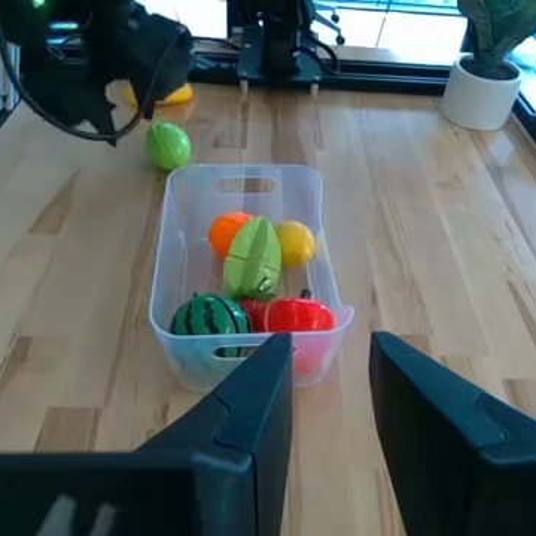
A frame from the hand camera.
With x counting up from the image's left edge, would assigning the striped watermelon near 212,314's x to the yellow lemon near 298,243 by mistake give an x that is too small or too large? too small
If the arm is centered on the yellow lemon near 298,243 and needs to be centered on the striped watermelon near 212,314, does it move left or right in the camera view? left
